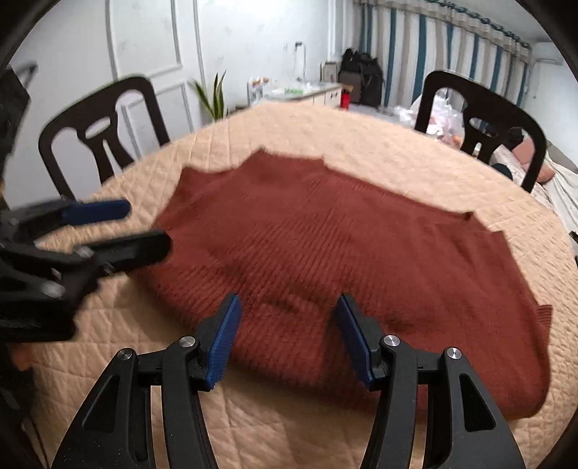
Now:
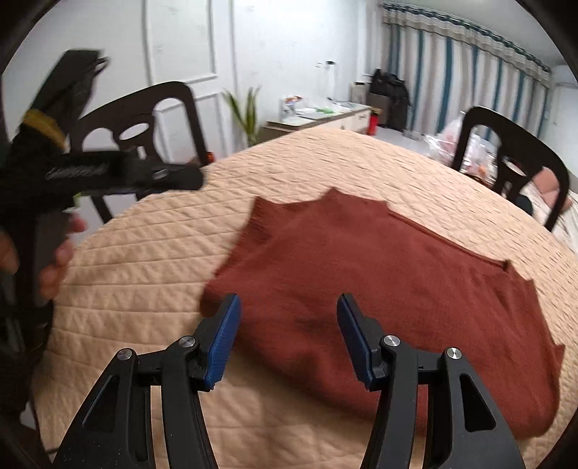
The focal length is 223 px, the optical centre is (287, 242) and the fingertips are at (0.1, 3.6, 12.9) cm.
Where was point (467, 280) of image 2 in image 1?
[415, 230]
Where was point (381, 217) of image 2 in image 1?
[314, 173]
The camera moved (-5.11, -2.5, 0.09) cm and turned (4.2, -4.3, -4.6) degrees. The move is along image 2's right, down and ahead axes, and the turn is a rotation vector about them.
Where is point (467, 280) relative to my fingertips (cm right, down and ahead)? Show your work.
Match in image 1: (415, 230)
Lens distortion: too large to triangulate
Depth ≈ 16.3 cm
Right of the camera ≈ 17.8 cm
Down from the camera ≈ 3.7 cm
From the fingertips = (right, down, depth) - fingertips = (17.8, 3.7, 16.3) - (0.1, 3.6, 12.9) = (17.7, 0.1, 3.4) cm
If I closed now, would that point be between the fingertips? no
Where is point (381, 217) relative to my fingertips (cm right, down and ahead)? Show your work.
Match in image 1: (314, 173)
Lens distortion: too large to triangulate
Depth ≈ 22.1 cm
Right of the camera ≈ 10.0 cm
Down from the camera ≈ -2.7 cm
From the fingertips = (right, down, depth) - fingertips = (10.0, -2.7, 22.1) - (0.1, 3.6, 12.9) = (9.9, -6.3, 9.2) cm
If I closed now, would that point be between the fingertips? no
